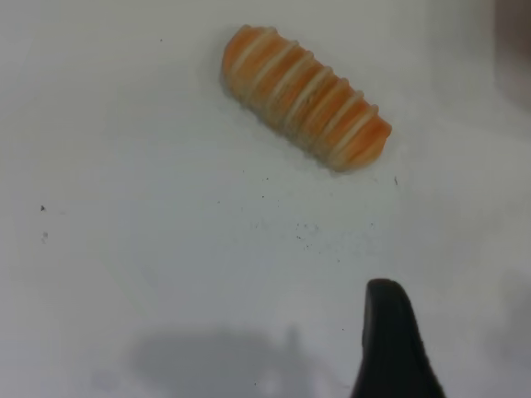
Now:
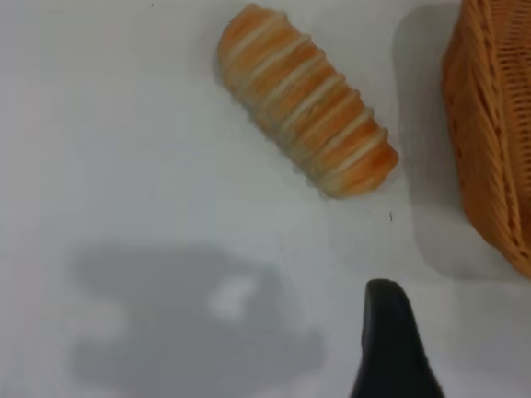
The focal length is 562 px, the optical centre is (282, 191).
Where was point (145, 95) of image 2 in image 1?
[169, 117]
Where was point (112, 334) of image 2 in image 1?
[176, 318]
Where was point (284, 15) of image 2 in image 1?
[274, 29]
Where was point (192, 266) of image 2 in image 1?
[233, 251]
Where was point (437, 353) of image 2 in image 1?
[459, 292]
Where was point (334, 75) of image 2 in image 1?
[322, 69]
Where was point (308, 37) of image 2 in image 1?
[296, 42]
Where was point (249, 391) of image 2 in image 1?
[300, 348]
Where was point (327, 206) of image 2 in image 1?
[338, 183]
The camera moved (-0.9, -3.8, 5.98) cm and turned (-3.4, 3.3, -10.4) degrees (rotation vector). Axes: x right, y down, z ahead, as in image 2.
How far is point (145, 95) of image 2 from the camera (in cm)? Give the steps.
Match in image 1: (169, 117)
Lens distortion: small
Without the rotation = (169, 117) rotated by (3.4, -3.3, 10.4) degrees = (152, 59)
Parallax in y = 59 - 95 = -36 px
Pixels from centre = 59 - 191 = -132 px
Depth = (focal length · move down - pixels from centre · move ahead) / parallax = (562 · (-3.8) - (-132) · 5.98) / (-36) = (-2135.6 - (-789.36)) / (-36) = -1346.24 / (-36) = 37.4 cm
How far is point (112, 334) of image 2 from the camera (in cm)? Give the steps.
Match in image 1: (176, 318)
Lens distortion: small
Without the rotation = (176, 318) rotated by (3.4, -3.3, 10.4) degrees = (125, 261)
Parallax in y = 261 - 334 = -73 px
Pixels from centre = 261 - 191 = 70 px
Depth = (focal length · move down - pixels from centre · move ahead) / parallax = (562 · (-3.8) - 70 · 5.98) / (-73) = (-2135.6 - 418.6) / (-73) = -2554.2 / (-73) = 35.0 cm
